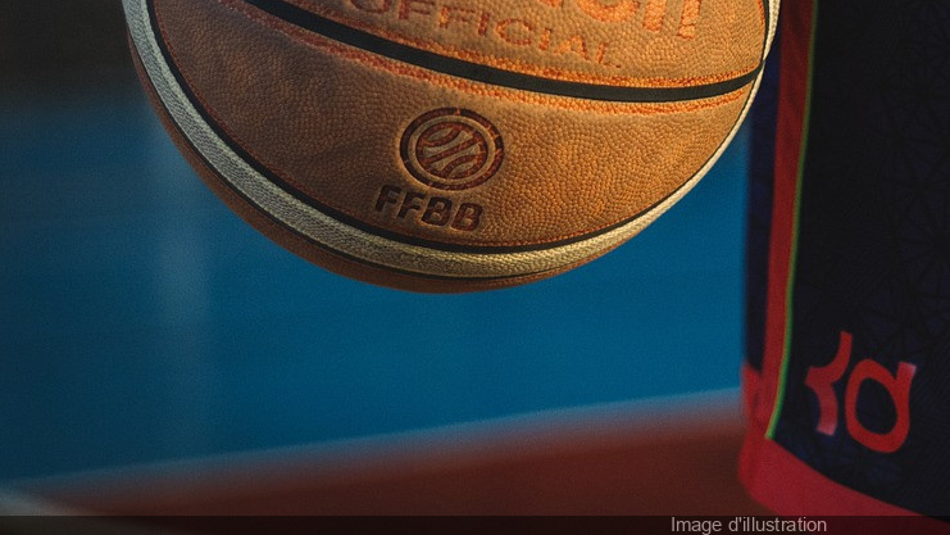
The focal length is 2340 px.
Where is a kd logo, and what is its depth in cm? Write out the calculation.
Location: (850, 399)
Edges: (816, 365), (908, 431)
Apparent size = √((908 - 816)² + (431 - 365)²) = 113 px
True size ≈ 4.5 cm
Depth = focal length · true size / apparent size = 2340 · 4.5 / 113 = 93.2 cm
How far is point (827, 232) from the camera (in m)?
0.945
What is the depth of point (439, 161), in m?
0.845
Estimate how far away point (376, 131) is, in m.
0.841
